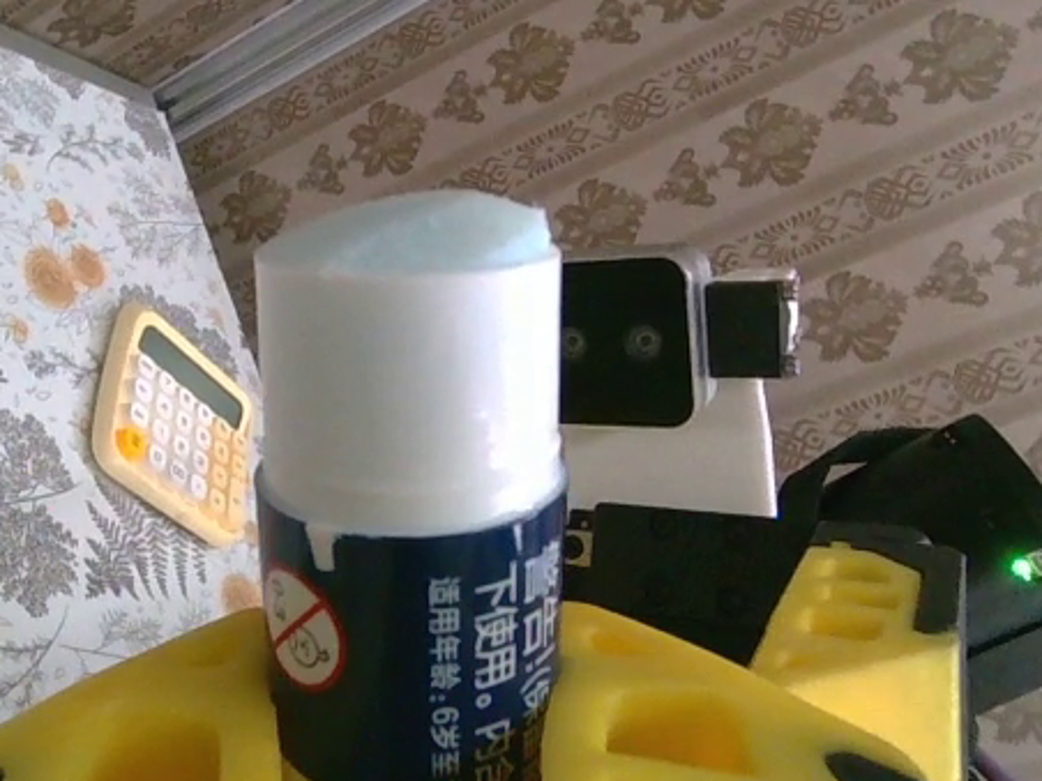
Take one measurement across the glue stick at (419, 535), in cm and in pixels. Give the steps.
Actual span ~ 2.2 cm
Endpoints: (261, 535), (561, 535)
Span in pixels = 561 - 261 = 300 px
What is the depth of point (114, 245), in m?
0.62
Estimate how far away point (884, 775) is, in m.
0.06
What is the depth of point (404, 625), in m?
0.06
